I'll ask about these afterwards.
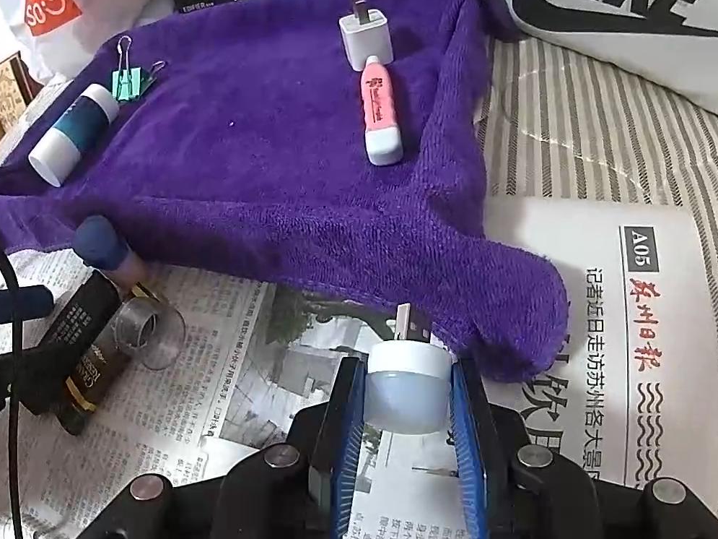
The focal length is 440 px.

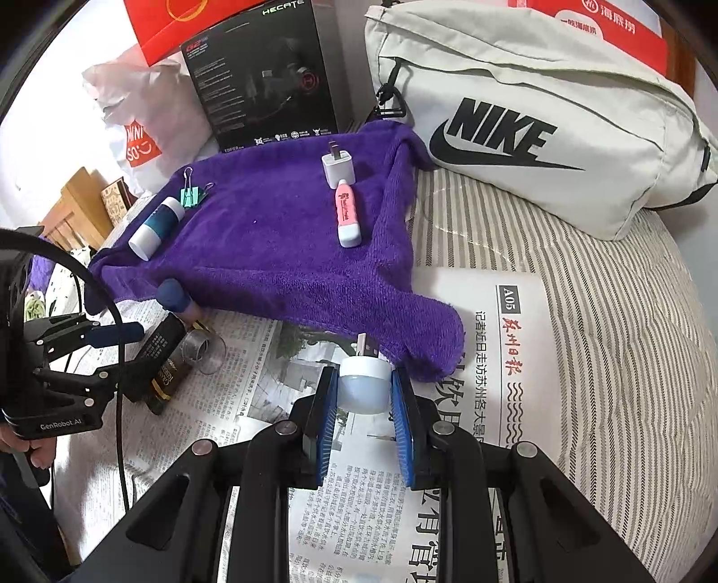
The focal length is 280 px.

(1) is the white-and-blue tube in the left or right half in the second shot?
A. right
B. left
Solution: B
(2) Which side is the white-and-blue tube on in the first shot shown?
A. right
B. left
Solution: B
